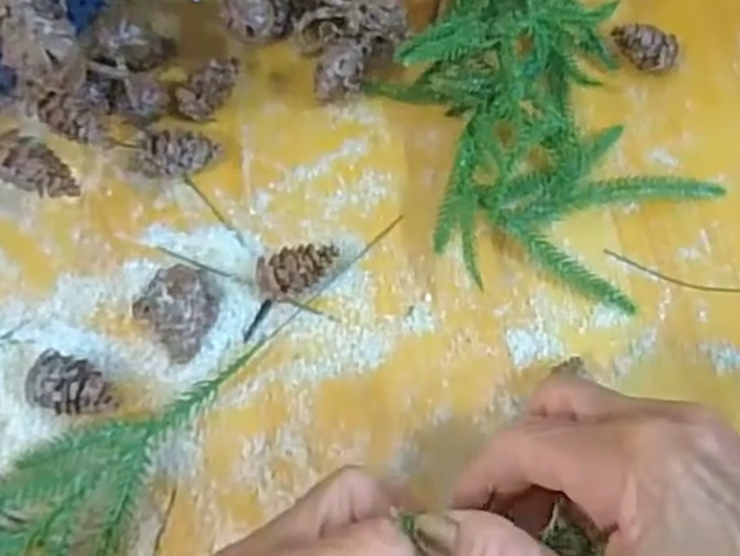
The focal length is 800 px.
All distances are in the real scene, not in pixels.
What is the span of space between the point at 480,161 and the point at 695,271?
11.1 centimetres

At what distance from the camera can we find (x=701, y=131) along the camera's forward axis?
0.38 m

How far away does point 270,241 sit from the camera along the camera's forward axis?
38.1 cm

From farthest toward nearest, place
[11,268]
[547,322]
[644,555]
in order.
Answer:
[11,268], [547,322], [644,555]

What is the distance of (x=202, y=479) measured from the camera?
345 mm

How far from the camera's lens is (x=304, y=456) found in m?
0.34

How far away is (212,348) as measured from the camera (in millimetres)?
362

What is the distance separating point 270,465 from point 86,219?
0.15 metres

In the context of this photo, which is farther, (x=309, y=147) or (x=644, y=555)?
(x=309, y=147)

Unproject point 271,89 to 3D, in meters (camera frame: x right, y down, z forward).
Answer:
(-0.050, -0.099, 0.422)

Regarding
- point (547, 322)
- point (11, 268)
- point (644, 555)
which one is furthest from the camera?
point (11, 268)

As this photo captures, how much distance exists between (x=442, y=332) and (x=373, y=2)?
0.549ft

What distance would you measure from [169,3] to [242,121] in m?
0.10

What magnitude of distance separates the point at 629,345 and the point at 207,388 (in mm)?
178

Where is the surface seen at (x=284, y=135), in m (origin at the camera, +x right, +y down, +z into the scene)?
(-0.041, -0.072, 0.407)

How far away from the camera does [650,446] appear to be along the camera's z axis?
0.649ft

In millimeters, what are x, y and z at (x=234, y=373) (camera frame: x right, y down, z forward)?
(-55, 39, 355)

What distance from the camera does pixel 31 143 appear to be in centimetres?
34.4

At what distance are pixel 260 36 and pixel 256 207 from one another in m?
0.08

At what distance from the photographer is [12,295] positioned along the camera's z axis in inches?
15.35

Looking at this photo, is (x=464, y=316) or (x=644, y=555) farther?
(x=464, y=316)

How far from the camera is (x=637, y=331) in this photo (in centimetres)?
34.0
